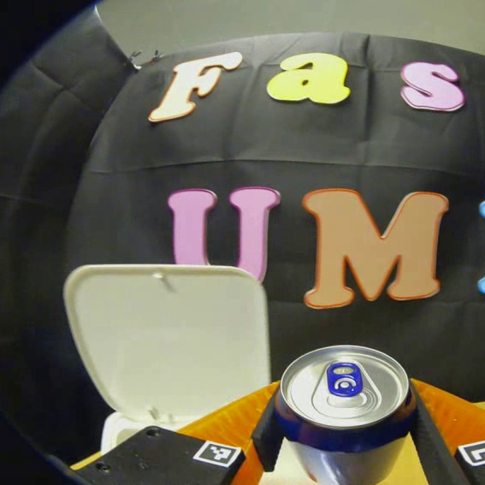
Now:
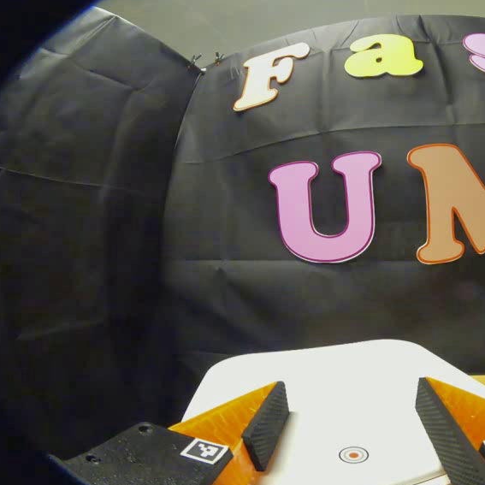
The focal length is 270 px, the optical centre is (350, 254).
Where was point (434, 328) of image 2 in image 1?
hidden
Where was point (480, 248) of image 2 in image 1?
[370, 295]
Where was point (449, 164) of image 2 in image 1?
[346, 211]
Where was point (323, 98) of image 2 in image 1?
[236, 121]
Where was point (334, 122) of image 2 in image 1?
[239, 150]
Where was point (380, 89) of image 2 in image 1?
[296, 116]
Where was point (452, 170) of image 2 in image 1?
[348, 217]
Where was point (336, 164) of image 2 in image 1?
[233, 197]
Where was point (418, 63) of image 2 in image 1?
[345, 91]
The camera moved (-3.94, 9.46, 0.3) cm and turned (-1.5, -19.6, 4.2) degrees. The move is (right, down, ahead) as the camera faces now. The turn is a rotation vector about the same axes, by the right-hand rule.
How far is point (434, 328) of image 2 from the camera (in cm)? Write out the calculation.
Match in image 1: hidden, so can't triangulate
Estimated depth ≈ 61.3 cm
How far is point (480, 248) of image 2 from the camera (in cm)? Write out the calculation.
Match in image 1: (370, 295)
Lens distortion: too large to triangulate
Estimated depth ≈ 56.7 cm
